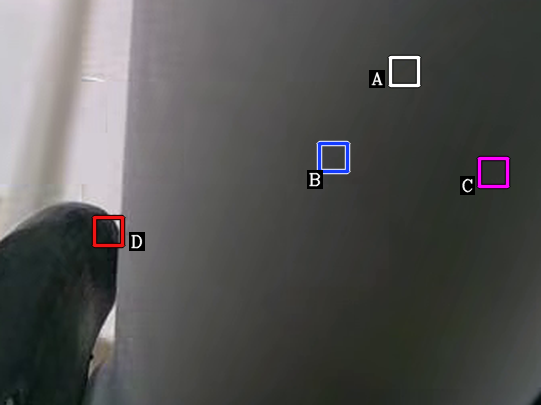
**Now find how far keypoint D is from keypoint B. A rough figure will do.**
Approximately 36 millimeters

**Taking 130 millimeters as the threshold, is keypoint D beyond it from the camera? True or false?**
False

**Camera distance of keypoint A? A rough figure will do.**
Approximately 48 millimeters

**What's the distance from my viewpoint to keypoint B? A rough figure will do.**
Approximately 52 millimeters

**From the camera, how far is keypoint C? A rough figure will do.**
Approximately 54 millimeters

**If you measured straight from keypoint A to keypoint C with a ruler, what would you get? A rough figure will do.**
Approximately 12 millimeters

